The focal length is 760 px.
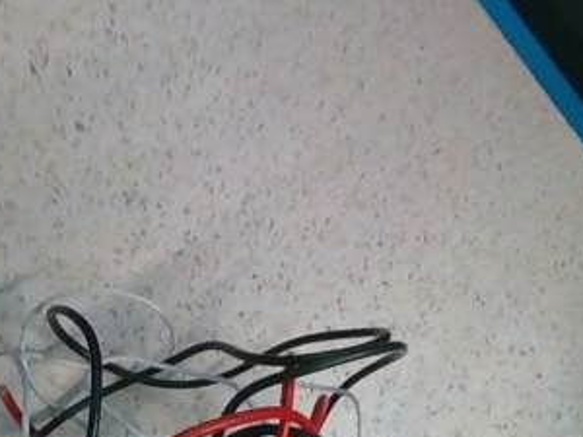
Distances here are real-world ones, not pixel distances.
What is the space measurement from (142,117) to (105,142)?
2.6 cm

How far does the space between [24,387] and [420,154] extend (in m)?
0.278

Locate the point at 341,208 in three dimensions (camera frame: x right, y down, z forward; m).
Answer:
(0.026, -0.005, 0.396)

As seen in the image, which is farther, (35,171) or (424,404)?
(424,404)

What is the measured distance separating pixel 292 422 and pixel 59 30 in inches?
8.49

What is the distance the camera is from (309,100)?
1.377ft

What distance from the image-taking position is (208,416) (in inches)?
11.79

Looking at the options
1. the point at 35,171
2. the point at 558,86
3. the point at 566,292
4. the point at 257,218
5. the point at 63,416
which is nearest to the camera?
the point at 63,416

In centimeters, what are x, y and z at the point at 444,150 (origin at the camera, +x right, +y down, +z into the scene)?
(9.7, -4.3, 47.6)

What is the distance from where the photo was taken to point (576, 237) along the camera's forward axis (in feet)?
1.715

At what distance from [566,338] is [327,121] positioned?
0.201 m

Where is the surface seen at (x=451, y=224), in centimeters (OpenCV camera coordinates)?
(9.5, 0.3, 44.5)

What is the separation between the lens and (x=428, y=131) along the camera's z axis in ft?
1.561

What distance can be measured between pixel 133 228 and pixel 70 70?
7.8cm

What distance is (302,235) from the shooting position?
371 millimetres

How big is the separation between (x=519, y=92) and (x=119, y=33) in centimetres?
33.3

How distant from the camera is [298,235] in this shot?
370 millimetres

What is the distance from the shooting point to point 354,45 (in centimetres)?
47.0

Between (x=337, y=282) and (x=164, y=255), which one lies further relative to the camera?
(x=337, y=282)

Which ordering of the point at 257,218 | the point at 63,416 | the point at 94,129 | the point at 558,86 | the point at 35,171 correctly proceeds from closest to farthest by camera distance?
the point at 63,416 → the point at 35,171 → the point at 94,129 → the point at 257,218 → the point at 558,86

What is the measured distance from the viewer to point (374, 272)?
1.279ft

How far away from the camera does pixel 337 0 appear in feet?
1.581

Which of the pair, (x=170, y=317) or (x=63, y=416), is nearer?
(x=63, y=416)
